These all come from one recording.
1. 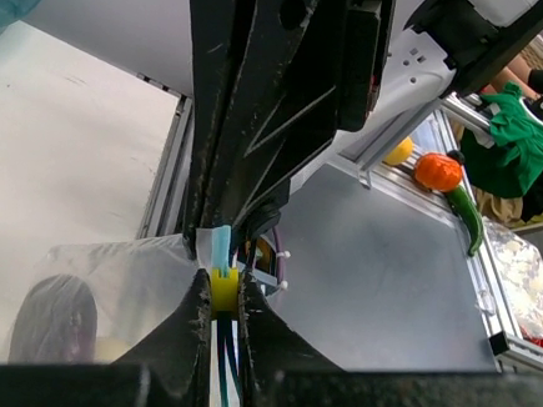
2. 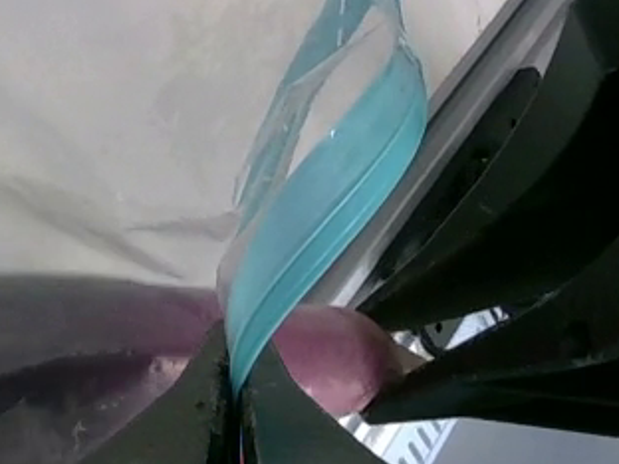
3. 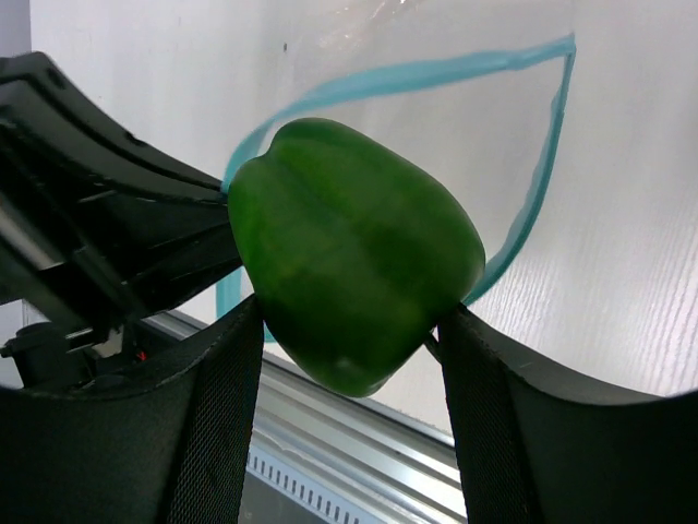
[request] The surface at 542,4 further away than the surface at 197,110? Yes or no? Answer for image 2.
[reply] Yes
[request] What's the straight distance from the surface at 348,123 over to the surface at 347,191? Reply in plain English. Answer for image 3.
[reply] The actual distance between the surface at 348,123 and the surface at 347,191 is close to 25.9 cm.
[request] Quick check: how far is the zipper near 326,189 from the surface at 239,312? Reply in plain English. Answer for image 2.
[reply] The segment joining the zipper near 326,189 and the surface at 239,312 has a length of 2.4 cm.
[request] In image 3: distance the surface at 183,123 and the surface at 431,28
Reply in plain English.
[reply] Straight-line distance, the surface at 183,123 to the surface at 431,28: 29.7 cm.
